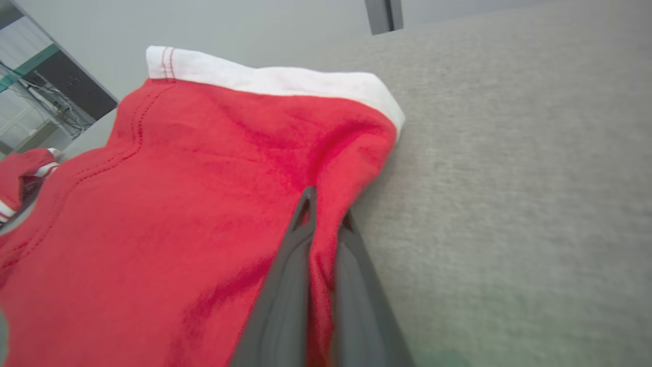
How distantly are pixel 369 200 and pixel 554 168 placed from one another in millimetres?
71

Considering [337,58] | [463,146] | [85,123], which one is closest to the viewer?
[463,146]

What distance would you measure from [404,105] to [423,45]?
0.079 metres

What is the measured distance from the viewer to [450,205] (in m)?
0.096

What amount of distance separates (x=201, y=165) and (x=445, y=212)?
0.124m

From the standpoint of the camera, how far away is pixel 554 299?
0.223 ft

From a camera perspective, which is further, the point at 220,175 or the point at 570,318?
the point at 220,175

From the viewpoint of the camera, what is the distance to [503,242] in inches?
3.21

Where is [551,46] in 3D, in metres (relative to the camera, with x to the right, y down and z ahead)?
(0.132, -0.077, 0.137)

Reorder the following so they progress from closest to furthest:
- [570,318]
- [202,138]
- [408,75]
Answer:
[570,318]
[202,138]
[408,75]

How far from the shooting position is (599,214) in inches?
3.00

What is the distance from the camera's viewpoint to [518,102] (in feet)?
0.381

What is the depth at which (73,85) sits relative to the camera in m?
1.533

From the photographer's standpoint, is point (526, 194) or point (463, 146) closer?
point (526, 194)

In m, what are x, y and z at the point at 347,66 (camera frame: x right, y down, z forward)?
(0.020, -0.094, 0.205)

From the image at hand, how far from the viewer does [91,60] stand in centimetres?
78.7

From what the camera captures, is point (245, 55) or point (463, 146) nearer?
point (463, 146)

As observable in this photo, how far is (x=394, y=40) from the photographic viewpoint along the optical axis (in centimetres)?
21.1

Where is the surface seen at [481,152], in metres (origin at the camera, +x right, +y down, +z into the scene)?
(0.068, -0.012, 0.106)

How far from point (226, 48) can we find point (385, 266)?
0.690 metres

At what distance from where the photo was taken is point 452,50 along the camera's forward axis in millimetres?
168

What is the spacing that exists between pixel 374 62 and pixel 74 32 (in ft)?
3.312

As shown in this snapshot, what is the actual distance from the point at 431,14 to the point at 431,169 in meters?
0.469
